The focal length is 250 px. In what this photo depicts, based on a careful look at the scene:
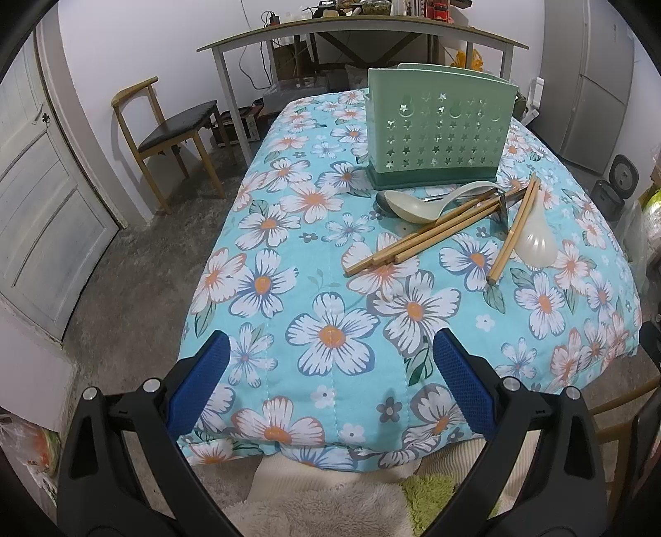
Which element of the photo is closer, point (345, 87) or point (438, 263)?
point (438, 263)

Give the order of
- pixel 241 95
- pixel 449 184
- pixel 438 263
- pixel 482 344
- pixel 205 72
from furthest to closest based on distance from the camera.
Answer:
pixel 241 95
pixel 205 72
pixel 449 184
pixel 438 263
pixel 482 344

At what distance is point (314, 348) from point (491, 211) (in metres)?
0.239

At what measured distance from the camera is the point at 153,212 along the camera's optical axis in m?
1.135

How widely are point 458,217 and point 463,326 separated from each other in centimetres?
11.8

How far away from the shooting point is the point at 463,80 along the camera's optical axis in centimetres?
18.0

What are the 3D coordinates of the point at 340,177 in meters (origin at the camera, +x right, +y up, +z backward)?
(0.010, 0.105, -0.301)

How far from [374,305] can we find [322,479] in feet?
0.505

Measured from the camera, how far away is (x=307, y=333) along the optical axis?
0.608 ft

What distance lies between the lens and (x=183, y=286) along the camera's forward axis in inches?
33.21

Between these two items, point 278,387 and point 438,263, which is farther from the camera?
point 438,263

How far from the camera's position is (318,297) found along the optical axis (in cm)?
20.4

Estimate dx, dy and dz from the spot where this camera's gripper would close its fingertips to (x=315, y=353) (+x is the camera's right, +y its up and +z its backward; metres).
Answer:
(-0.011, -0.031, -0.045)

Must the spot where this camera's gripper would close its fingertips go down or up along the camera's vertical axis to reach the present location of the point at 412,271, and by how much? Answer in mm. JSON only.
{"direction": "up", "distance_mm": 27}

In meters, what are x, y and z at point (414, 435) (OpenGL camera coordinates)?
(0.059, -0.124, -0.145)

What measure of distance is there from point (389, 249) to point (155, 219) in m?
1.367

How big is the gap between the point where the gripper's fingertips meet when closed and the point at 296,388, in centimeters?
6.7

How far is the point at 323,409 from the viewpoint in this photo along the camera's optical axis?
152mm

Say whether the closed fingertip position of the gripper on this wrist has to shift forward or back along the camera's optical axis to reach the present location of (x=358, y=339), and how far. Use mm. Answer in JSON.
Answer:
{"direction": "forward", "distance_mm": 49}

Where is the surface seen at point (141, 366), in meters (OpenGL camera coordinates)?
(-0.669, -0.365, -0.651)

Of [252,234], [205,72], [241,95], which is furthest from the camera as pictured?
[241,95]

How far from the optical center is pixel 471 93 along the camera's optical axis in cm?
19.1

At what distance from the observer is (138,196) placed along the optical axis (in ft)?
3.300

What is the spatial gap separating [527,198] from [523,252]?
93 millimetres

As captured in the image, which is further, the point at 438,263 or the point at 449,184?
the point at 449,184

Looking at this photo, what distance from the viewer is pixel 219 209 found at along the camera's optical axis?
1.090 meters

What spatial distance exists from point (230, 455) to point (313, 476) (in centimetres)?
7.8
